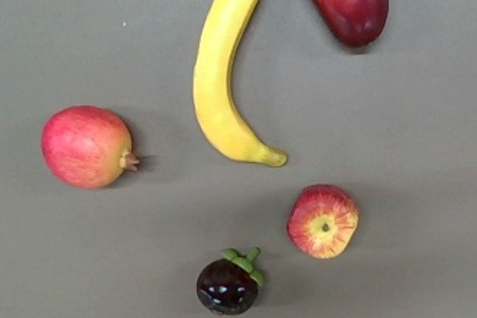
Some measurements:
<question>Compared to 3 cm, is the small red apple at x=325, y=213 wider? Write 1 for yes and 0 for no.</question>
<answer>1</answer>
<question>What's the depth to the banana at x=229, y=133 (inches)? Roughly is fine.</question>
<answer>21 in</answer>
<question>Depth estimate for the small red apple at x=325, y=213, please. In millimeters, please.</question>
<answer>518 mm</answer>
